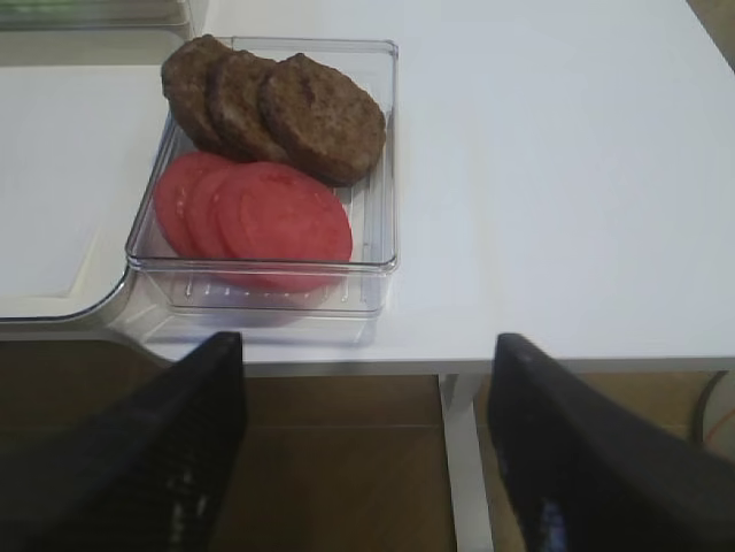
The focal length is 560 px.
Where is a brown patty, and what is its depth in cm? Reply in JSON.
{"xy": [327, 123], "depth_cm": 35.1}
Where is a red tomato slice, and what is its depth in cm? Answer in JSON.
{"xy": [177, 181], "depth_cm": 30.5}
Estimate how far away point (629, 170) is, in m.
0.38
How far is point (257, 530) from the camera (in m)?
0.89
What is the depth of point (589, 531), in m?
0.07
